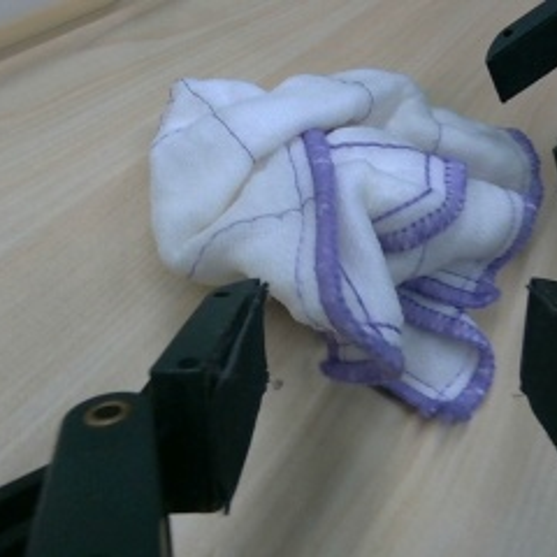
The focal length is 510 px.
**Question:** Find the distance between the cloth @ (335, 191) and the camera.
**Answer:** 12.4 cm

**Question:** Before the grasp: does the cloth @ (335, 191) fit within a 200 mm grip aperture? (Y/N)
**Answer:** Y

